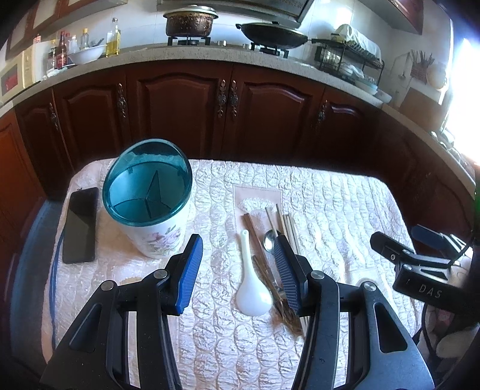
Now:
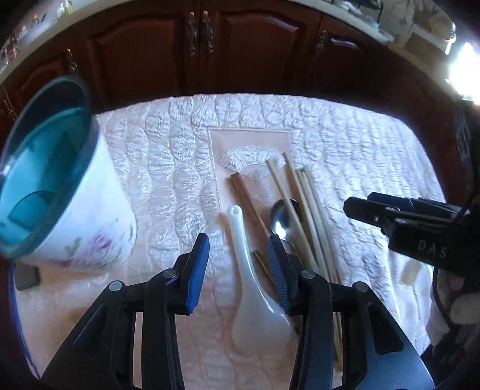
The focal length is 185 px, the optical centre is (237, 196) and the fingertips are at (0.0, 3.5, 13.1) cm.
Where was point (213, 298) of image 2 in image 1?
[228, 277]
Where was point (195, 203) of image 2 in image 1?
[222, 226]
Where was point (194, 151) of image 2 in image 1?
[224, 197]
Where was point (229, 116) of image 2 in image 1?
[246, 179]
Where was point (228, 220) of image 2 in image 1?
[240, 237]
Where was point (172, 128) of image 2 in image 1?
[212, 181]
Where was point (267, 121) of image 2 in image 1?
[268, 184]
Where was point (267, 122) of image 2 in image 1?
[268, 184]
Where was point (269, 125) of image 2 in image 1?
[269, 186]
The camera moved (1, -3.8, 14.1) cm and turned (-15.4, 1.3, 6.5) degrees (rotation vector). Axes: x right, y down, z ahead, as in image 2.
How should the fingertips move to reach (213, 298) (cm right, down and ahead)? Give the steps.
Same point in image 1: (228, 277)
Lens distortion: large, but it has little effect on this depth
Corrected for the turn = (228, 277) rotated by (15.4, -1.3, -6.5) degrees = (230, 224)
Parallax in y = 224 − 298 = -74 px
Pixels from centre = 224 − 196 = 28 px
Depth = (focal length × move down − pixels from centre × move ahead) / parallax = (185 × (-3.8) − 28 × 14.1) / (-74) = (-703 − 394.8) / (-74) = -1097.8 / (-74) = 14.8 cm
Right of the camera ≈ -2.2 cm
Down from the camera ≈ 9.2 cm
From the fingertips = (right, down, depth) − fingertips = (-2.2, 9.2, 14.8) − (0.0, 3.5, 13.1) = (-2.2, 5.7, 1.7) cm
Between the fingers? no
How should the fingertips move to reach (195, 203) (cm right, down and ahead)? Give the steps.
Same point in image 1: (222, 226)
Lens distortion: small
Corrected for the turn = (222, 226) rotated by (15.4, -1.3, -6.5) degrees = (219, 178)
Parallax in y = 178 − 203 = -25 px
Pixels from centre = 178 − 196 = -18 px
Depth = (focal length × move down − pixels from centre × move ahead) / parallax = (185 × (-3.8) − (-18) × 14.1) / (-25) = (-703 − (-253.8)) / (-25) = -449.2 / (-25) = 18.0 cm
Right of the camera = (x − centre x) × depth / focal length = (195 − 237) × 18.0 / 185 = -4.1 cm
Down from the camera = (y − centre y) × depth / focal length = (203 − 196) × 18.0 / 185 = 0.7 cm
From the fingertips = (right, down, depth) − fingertips = (-4.1, 0.7, 18.0) − (0.0, 3.5, 13.1) = (-4.1, -2.8, 4.9) cm
Between the fingers? no
